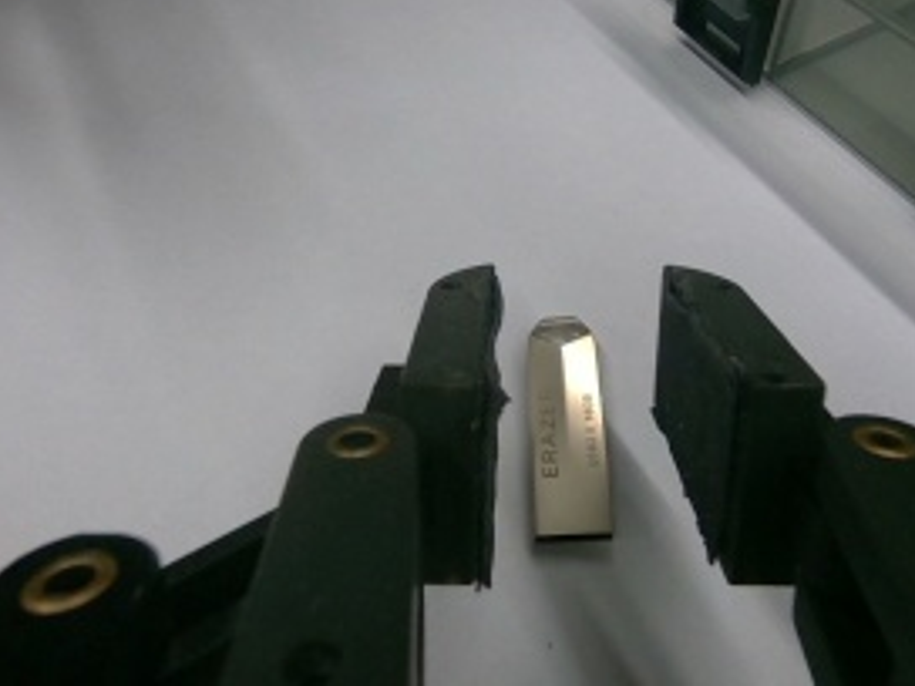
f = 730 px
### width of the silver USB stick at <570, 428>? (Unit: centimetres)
Approximately 1.2 centimetres.

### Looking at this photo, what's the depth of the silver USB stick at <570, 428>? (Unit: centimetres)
It's roughly 11.9 centimetres from the lens.

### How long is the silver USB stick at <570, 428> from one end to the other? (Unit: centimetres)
It comes to about 3.7 centimetres.

